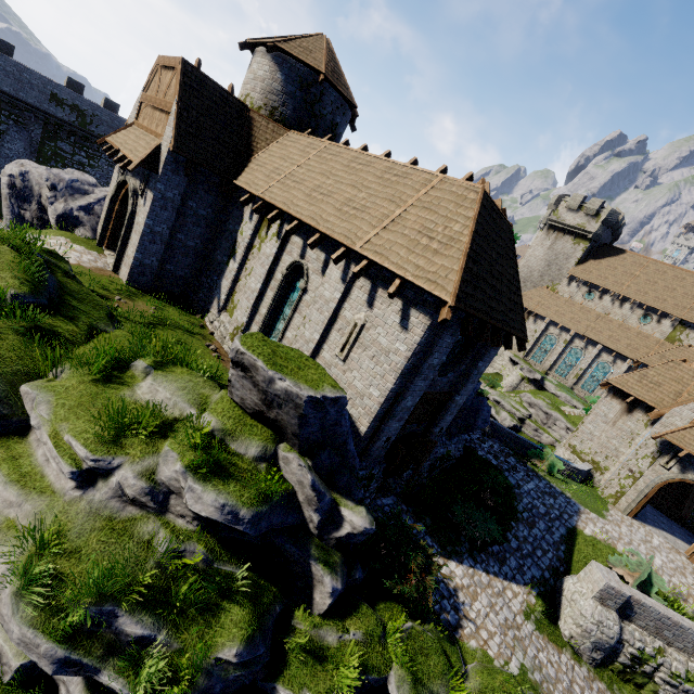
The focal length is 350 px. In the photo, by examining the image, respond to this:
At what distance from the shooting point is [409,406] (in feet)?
33.9

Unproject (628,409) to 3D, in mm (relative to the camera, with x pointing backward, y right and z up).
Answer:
(-22391, 18157, -4023)

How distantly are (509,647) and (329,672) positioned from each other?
679 cm

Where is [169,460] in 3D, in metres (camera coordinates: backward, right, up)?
(-6.88, -3.51, -2.25)

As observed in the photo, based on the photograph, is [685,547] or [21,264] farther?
[685,547]

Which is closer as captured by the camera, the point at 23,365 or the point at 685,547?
the point at 23,365

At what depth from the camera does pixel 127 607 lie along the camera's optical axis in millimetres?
5934

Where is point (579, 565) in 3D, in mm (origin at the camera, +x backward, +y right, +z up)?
(-14492, 9714, -9126)

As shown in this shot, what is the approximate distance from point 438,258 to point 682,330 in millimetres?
42915

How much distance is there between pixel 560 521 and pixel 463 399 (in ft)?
27.5

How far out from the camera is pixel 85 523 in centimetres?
633

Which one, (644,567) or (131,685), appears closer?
(131,685)

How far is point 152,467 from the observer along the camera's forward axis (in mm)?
6770

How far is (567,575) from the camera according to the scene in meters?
14.1

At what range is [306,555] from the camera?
25.2 ft

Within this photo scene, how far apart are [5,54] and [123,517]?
4411 cm

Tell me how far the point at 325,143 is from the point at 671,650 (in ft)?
75.8

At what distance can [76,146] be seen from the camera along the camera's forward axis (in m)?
32.8

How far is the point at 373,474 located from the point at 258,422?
4.43m

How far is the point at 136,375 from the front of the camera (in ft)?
27.7

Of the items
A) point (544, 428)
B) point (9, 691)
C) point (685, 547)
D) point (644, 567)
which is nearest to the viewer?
point (9, 691)

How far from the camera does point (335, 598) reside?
25.1ft

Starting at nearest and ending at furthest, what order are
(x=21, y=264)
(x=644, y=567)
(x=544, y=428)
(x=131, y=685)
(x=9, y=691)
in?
(x=131, y=685) → (x=9, y=691) → (x=21, y=264) → (x=644, y=567) → (x=544, y=428)
